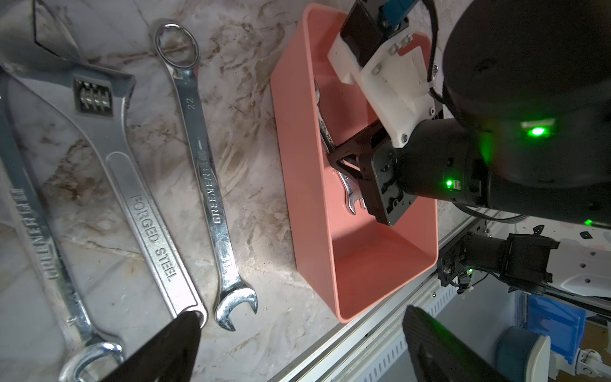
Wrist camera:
[request] What is the full left/right, up/down, forward/back move of the jaws toward the slim wrench located at (90, 345)?
A: right: 16.2 centimeters, down: 8.0 centimeters and forward: 3.6 centimeters B: right: 16.2 centimeters, up: 8.0 centimeters and forward: 3.6 centimeters C: left: 16.2 centimeters, up: 8.0 centimeters and forward: 3.6 centimeters D: left: 16.2 centimeters, down: 8.0 centimeters and forward: 3.6 centimeters
[reply] D
[request] What's the straight-line gap from fingertip to the long wrench located at (236, 293)?
A: 30.9 centimeters B: 14.1 centimeters
[reply] B
[request] Say whether the salmon-pink storage box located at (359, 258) is less than 40 centimeters from the pincer tips.
A: No B: Yes
[reply] B
